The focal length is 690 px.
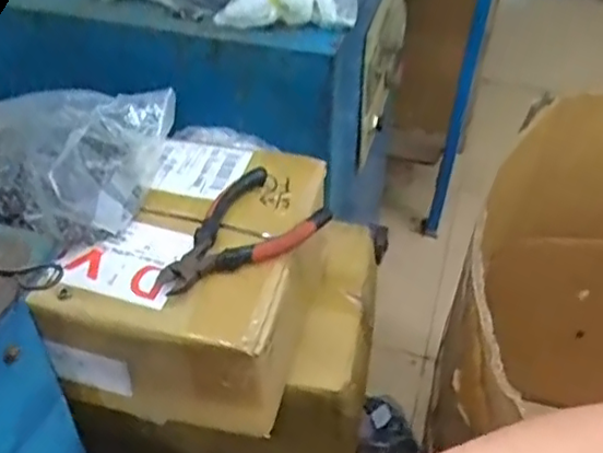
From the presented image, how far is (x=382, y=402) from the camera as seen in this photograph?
1.13 metres

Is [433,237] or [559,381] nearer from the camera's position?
[559,381]

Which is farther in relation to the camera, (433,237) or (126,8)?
(433,237)

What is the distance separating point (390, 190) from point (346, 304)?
0.84m

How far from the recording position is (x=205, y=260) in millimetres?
542

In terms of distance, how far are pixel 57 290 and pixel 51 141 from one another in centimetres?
12.4

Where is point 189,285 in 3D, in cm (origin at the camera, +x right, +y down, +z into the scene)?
(-8.5, 4.5, 52.7)

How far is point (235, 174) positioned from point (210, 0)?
0.641 feet

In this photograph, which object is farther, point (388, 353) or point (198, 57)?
point (388, 353)

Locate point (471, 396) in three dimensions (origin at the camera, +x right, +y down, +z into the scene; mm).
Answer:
(140, 140, 575)

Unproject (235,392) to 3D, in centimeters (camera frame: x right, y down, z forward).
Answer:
(-5.1, 12.8, 53.5)

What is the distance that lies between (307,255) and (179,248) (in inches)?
8.60

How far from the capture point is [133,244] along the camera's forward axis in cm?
56.7

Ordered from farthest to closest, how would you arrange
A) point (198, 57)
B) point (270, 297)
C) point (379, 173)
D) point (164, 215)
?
point (379, 173) > point (198, 57) > point (164, 215) > point (270, 297)

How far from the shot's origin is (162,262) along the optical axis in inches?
21.75

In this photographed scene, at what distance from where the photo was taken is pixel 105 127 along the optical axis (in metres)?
0.58

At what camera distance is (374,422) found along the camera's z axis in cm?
112.7

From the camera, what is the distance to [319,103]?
71.3 centimetres

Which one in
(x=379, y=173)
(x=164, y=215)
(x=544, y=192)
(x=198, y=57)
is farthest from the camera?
(x=379, y=173)

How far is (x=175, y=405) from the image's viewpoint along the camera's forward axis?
22.34 inches

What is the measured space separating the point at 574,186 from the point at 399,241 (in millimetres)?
584

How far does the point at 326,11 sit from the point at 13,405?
44.4 centimetres

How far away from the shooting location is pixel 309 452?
68.7cm
